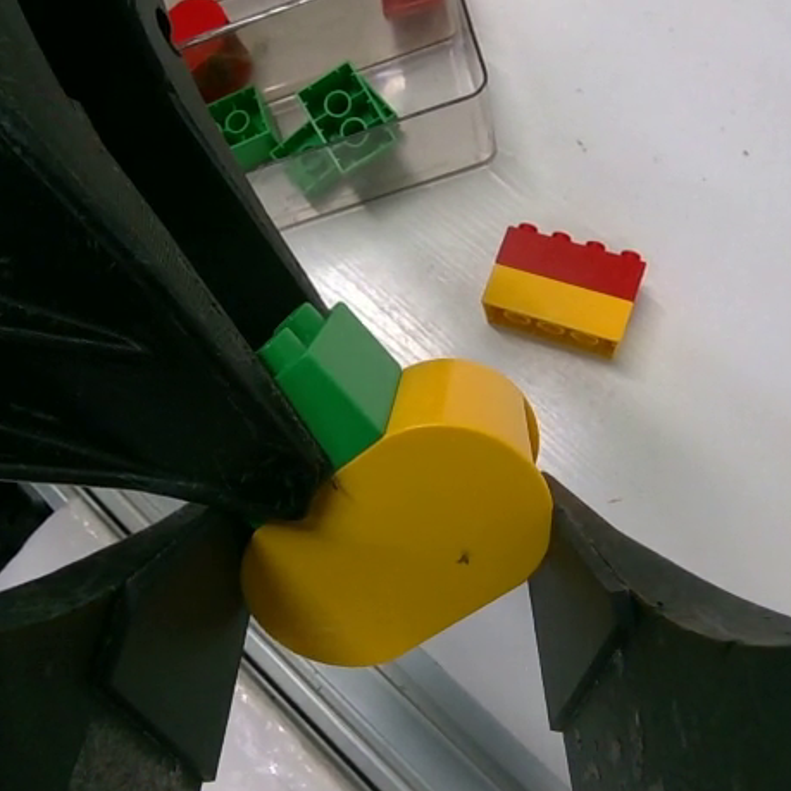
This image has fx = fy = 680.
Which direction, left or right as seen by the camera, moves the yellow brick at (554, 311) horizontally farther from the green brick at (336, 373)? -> right
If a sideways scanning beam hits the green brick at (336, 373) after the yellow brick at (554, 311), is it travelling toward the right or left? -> left
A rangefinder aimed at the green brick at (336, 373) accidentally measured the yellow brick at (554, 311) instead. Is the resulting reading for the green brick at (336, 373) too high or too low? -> too high
